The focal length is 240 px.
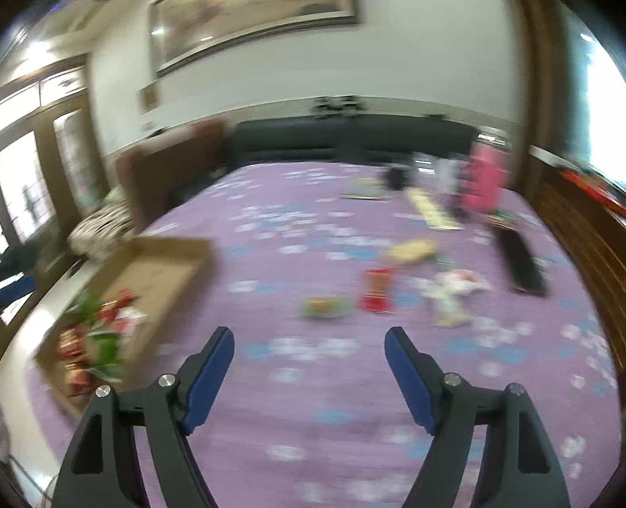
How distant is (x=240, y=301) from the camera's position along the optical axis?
0.277m

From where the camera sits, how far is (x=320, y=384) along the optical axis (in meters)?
0.189

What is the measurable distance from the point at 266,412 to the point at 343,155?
1425mm

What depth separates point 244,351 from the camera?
0.723ft

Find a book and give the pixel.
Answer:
[366,189]

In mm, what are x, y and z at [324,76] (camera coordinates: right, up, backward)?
(83, 1216, -1341)

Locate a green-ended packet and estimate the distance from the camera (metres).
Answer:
(326,307), 0.249 metres

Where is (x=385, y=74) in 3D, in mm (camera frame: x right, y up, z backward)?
(475, 1185, -1229)

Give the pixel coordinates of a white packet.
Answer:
[451,290]

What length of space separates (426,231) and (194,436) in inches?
16.38

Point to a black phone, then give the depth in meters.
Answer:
(518,257), 0.281 meters

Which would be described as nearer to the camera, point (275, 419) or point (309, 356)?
point (275, 419)

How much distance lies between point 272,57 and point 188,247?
1723 mm

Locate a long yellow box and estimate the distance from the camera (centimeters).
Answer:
[430, 209], 40.5 centimeters

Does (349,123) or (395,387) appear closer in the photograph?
(395,387)

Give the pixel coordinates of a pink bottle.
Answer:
[481, 181]

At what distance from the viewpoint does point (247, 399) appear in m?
0.178

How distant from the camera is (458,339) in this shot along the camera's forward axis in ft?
0.681

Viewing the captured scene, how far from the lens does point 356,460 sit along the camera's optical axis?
129mm

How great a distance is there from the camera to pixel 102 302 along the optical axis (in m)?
0.270

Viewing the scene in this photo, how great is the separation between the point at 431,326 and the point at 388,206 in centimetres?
28.1

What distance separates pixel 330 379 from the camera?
0.632 ft

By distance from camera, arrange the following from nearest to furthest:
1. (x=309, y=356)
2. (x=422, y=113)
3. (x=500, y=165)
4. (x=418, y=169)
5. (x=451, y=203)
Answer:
(x=309, y=356)
(x=500, y=165)
(x=451, y=203)
(x=418, y=169)
(x=422, y=113)
